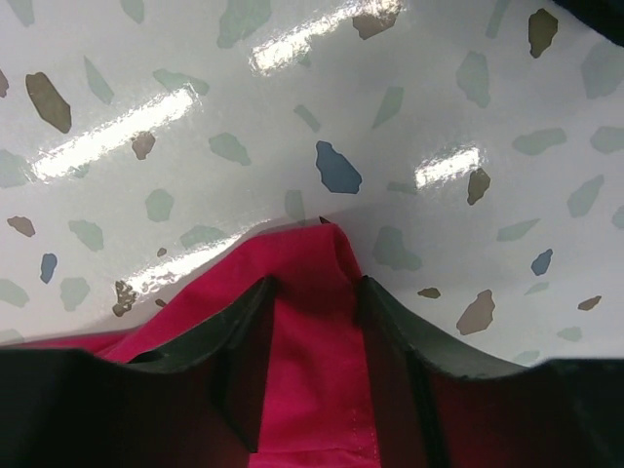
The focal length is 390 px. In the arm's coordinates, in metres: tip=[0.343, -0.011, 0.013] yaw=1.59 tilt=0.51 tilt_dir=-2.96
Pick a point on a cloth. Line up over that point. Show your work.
Cloth: pixel (312, 361)
Going straight down, the gripper lands at: (316, 286)
Gap right in the picture ≈ -0.002 m
Gap up in the picture ≈ -0.031 m
Picture right, in the arm's axes = (cos(yaw), sin(yaw)) = (cos(1.59), sin(1.59)) = (-0.019, 1.000)
Picture up, in the arm's axes = (-sin(yaw), cos(yaw)) = (-1.000, -0.019)
Move = gap right · picture right + gap up · picture up = -0.002 · (-0.019, 1.000) + (-0.031) · (-1.000, -0.019) = (0.031, -0.001) m
Target = tip + move = (0.343, -0.011) + (0.031, -0.001) = (0.374, -0.012) m
Length of the move = √(0.031² + (-0.001)²) = 0.031 m
Lined up already (within 0.02 m)? 0.031 ≥ 0.02, so no
